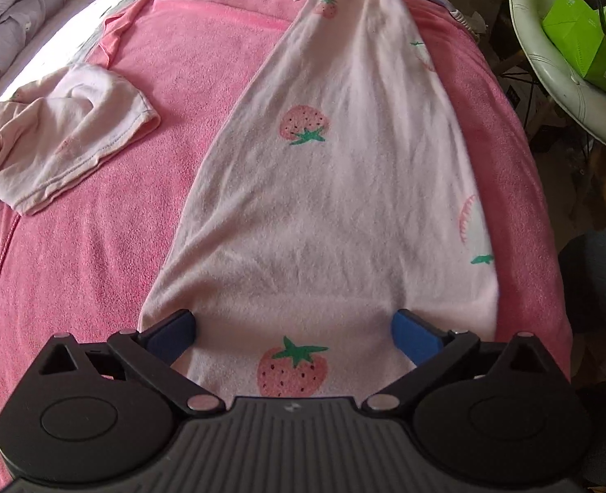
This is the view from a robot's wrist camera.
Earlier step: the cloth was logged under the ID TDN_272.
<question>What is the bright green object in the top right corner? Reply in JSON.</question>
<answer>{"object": "green bag"}</answer>
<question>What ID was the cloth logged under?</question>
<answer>The cloth was logged under the ID TDN_272.</answer>
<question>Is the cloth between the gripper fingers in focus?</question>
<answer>Yes, the cloth is reasonably sharp and its printed pattern is clear.</answer>
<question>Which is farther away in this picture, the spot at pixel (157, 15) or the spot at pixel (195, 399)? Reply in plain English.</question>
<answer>The more distant is the spot at pixel (157, 15).</answer>
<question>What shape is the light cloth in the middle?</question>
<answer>Roughly triangular, narrower at the top</answer>
